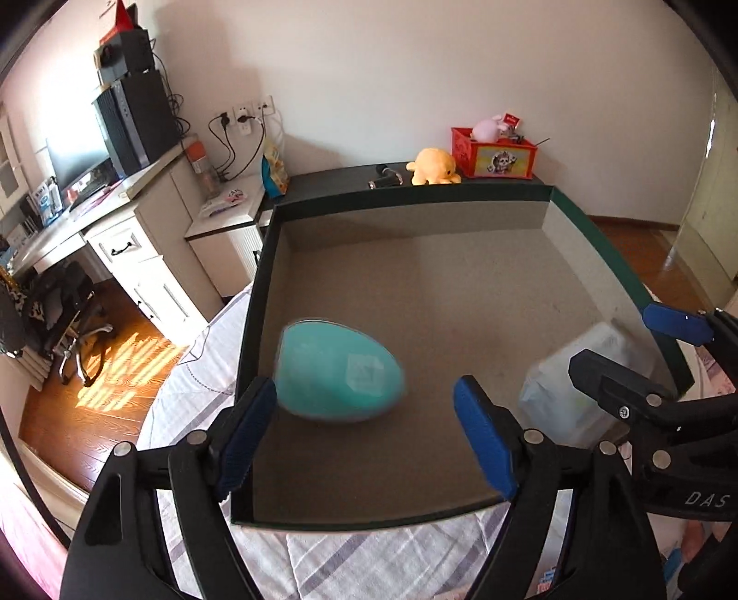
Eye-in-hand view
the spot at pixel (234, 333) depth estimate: 21.5 centimeters.
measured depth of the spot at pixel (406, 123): 101.3 centimeters.
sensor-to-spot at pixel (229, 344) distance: 20.8 centimeters.
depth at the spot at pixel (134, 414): 88.6 centimeters.
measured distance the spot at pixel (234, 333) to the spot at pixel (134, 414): 121.6 centimeters.
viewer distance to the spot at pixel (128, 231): 64.8 centimeters.
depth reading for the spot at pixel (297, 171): 113.6 centimeters.
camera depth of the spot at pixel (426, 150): 89.6 centimeters.
